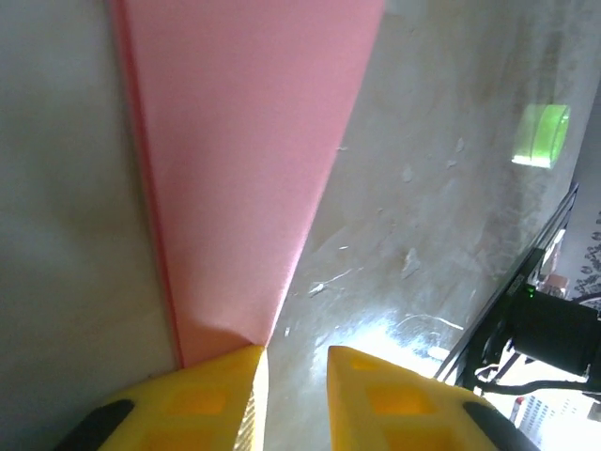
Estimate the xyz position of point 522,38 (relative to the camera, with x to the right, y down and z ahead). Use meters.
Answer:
(0.117, -0.098, 0.187)

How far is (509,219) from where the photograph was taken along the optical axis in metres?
0.272

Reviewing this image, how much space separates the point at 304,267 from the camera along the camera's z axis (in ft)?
0.334

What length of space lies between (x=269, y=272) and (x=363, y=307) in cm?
5.6

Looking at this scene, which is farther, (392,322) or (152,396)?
(392,322)

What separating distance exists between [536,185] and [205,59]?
340 mm

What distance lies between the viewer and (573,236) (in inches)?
22.42

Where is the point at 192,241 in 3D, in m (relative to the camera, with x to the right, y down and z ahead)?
(-0.020, 0.003, 0.072)

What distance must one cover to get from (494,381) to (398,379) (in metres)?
0.324

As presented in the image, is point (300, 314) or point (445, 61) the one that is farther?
point (445, 61)

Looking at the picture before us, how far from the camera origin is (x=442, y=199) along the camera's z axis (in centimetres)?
16.4

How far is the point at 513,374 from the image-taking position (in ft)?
1.122

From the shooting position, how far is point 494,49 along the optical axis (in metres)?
0.163

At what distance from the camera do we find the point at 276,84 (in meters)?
0.077

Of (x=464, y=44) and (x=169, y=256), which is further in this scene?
(x=464, y=44)

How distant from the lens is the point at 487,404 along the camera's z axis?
0.064m

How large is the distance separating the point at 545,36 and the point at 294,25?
217 mm
